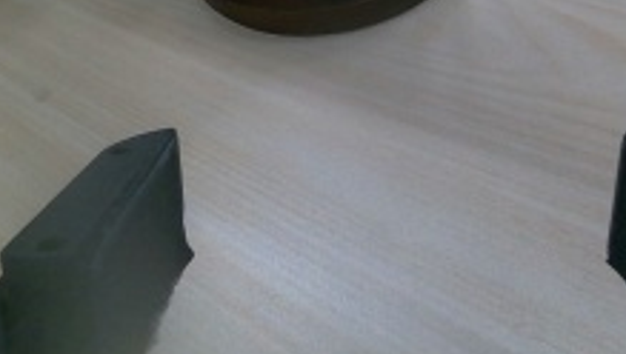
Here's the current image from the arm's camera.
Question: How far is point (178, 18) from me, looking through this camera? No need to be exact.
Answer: ~0.23 metres.

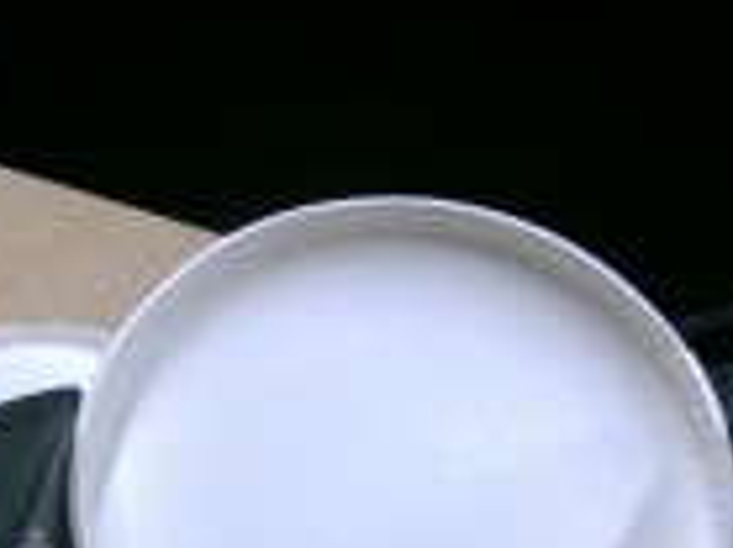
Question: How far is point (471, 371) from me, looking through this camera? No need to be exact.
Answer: ~0.09 metres.

